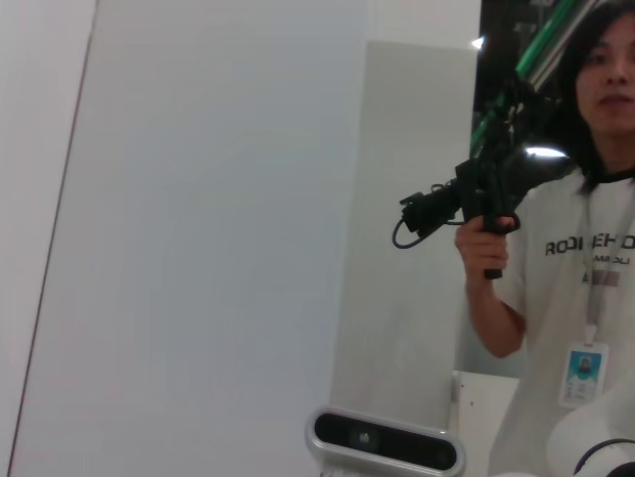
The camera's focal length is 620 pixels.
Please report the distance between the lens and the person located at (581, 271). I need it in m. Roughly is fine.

1.00

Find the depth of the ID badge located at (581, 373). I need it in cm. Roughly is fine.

96

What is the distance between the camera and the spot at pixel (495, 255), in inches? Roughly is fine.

34

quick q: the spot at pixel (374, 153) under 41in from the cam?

No.

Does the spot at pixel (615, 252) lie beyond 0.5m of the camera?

Yes.

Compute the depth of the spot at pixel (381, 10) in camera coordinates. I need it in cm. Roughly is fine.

198

